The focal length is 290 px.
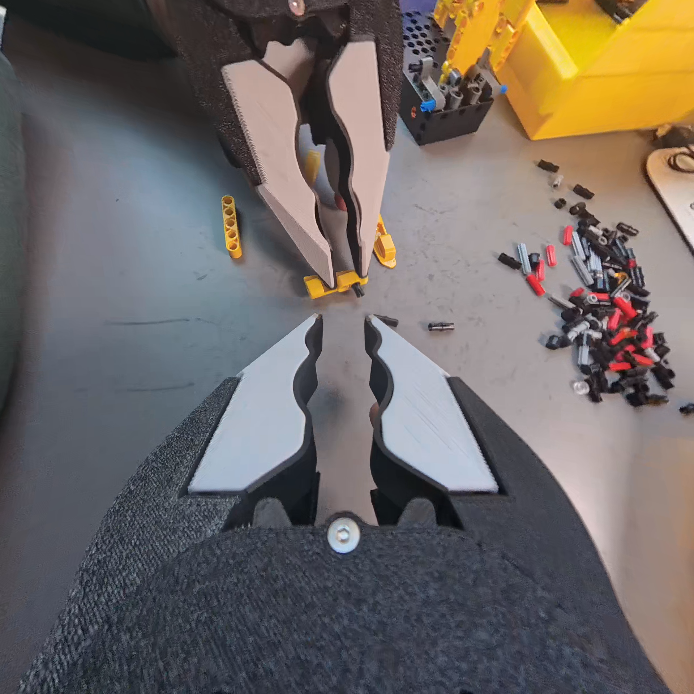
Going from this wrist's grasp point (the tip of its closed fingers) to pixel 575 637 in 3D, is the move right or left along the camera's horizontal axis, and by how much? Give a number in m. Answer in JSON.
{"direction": "right", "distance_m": 0.032}

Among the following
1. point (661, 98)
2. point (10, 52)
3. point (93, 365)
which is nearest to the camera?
point (93, 365)

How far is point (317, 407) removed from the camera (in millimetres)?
161

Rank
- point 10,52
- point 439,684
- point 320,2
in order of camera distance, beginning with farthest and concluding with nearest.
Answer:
point 10,52 > point 320,2 > point 439,684

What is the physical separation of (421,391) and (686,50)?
0.31 m

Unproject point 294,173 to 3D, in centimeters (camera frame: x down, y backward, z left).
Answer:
(-8.0, -13.4, 2.4)

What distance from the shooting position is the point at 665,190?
0.813ft

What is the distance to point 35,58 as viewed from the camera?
0.647 ft

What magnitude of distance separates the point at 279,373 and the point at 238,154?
9.8 cm

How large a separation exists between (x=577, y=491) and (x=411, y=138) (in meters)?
0.27

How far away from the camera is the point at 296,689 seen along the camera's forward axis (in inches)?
1.44

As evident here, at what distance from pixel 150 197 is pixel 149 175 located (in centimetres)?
1.7

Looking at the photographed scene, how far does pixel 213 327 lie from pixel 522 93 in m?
0.30

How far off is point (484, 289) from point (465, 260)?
0.98 inches

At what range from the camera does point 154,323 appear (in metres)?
0.16

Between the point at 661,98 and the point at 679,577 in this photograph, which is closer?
the point at 679,577

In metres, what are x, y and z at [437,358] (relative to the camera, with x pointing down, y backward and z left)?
(0.007, -0.179, -0.056)

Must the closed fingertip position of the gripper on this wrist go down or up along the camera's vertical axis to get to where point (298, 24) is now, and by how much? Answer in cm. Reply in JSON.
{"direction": "up", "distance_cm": 11.5}

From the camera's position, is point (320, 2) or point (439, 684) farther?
point (320, 2)

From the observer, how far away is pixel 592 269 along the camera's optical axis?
21.2cm

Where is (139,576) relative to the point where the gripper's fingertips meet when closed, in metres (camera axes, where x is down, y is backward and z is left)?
(0.053, 0.103, 0.035)

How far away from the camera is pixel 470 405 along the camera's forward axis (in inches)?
3.30

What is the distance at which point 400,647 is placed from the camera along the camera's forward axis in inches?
1.57

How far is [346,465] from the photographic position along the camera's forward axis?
15.5cm

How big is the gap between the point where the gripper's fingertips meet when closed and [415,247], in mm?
86

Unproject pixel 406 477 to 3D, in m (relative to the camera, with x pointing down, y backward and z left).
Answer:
(0.031, -0.068, -0.014)
